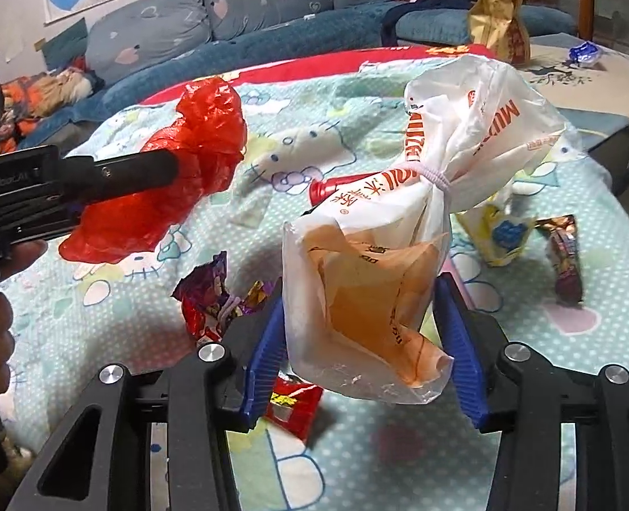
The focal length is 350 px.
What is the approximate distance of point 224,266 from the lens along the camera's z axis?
21.0 centimetres

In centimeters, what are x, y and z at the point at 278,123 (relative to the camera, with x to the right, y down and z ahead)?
(-4.4, -15.0, 38.4)

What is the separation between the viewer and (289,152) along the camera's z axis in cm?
31.2

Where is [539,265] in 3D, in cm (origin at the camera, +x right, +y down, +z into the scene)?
(13.9, 1.0, 18.7)

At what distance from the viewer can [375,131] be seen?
1.062 feet

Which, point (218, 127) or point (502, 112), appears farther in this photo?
point (218, 127)

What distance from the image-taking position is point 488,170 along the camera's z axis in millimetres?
125

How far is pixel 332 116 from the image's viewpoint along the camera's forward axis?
397 millimetres

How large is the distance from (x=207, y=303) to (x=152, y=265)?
96mm

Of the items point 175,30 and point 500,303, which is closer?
point 500,303

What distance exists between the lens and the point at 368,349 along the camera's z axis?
99 mm

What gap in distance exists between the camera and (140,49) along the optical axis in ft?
6.222

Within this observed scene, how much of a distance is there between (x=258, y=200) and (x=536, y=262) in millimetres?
224

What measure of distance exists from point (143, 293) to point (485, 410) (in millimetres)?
245

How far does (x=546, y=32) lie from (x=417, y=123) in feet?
6.333

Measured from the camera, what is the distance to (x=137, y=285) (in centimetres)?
25.0

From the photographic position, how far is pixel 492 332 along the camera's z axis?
83 millimetres

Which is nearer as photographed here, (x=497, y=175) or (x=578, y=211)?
(x=497, y=175)

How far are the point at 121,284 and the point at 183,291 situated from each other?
3.66 inches

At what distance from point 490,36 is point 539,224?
2.877 ft

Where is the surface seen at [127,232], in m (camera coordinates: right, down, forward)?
(-0.094, -0.008, 0.158)

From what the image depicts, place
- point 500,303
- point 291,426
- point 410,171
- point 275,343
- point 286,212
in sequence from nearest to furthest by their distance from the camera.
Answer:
point 275,343, point 410,171, point 291,426, point 500,303, point 286,212

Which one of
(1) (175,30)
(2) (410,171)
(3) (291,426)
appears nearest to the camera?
(2) (410,171)
